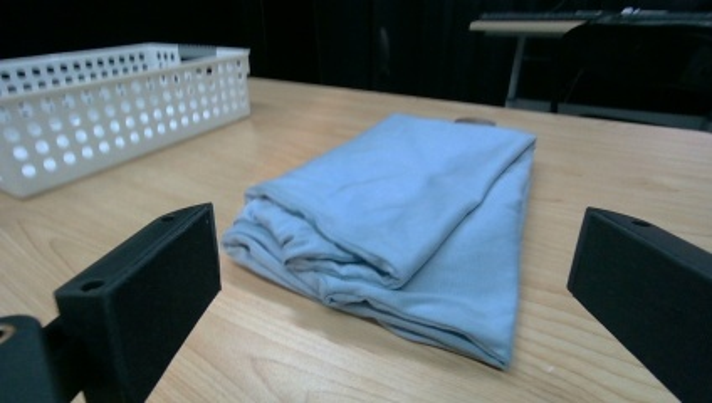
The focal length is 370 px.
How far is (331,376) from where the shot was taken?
0.507 feet

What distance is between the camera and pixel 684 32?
82.8 centimetres

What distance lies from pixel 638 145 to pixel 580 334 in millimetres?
318

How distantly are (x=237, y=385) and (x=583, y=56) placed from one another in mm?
1142

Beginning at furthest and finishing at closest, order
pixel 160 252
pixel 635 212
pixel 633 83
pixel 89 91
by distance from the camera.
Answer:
pixel 633 83
pixel 89 91
pixel 635 212
pixel 160 252

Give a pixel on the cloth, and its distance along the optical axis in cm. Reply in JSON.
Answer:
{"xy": [403, 215], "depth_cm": 20.9}

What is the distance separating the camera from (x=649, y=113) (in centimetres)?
149.8

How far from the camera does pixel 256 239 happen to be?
8.04 inches

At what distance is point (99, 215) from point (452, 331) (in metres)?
0.27

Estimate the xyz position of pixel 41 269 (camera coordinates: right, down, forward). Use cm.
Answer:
(-19.1, 4.2, 22.0)

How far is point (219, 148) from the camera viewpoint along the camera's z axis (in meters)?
0.39

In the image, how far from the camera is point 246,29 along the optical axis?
148.0 cm

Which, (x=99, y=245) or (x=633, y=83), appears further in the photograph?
(x=633, y=83)

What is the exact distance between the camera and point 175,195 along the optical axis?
0.988 feet

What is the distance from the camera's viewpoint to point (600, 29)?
0.91 meters

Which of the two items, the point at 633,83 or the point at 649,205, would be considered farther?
the point at 633,83

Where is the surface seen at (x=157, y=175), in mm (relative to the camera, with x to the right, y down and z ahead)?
(-184, -24, 337)

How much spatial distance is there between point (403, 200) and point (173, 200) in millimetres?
188
